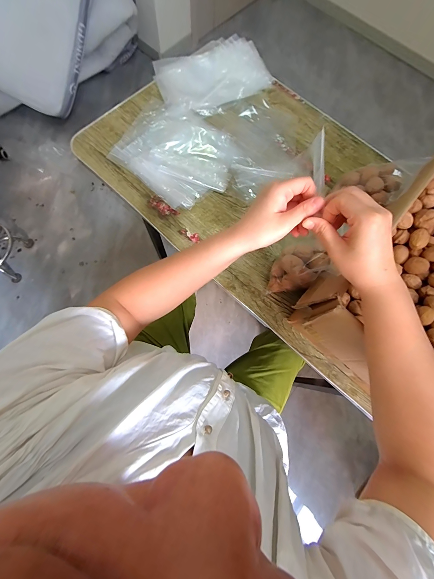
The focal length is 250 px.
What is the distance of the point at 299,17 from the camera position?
1741mm

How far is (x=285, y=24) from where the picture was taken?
171.2 cm

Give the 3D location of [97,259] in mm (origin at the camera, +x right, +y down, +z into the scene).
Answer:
(-628, -160, 1317)

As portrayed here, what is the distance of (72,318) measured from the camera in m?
0.308

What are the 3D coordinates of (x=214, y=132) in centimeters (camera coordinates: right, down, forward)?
(-0.7, -38.8, 62.0)

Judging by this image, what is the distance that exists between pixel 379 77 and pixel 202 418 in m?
2.556

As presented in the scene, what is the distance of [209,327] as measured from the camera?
123.1 cm

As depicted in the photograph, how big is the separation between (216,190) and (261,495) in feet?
1.789

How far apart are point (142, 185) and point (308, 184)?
0.407 m

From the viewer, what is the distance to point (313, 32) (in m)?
1.743

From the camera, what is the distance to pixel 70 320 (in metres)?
0.306

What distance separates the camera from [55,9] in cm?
117.5

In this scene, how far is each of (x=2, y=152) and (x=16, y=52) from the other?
0.499 m

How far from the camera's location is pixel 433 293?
44.0 cm

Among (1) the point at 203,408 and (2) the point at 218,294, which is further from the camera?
(2) the point at 218,294

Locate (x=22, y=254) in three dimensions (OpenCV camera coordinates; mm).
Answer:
(-1027, -183, 1325)

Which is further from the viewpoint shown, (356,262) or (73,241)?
(73,241)

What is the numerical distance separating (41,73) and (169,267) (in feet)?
5.656

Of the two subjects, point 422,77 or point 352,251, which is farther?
point 422,77

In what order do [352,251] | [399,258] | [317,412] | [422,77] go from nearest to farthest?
[352,251], [399,258], [317,412], [422,77]

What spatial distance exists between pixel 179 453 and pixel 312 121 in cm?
77.5

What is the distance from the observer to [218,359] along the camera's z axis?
1177 millimetres

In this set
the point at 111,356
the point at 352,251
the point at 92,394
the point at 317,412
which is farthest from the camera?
the point at 317,412
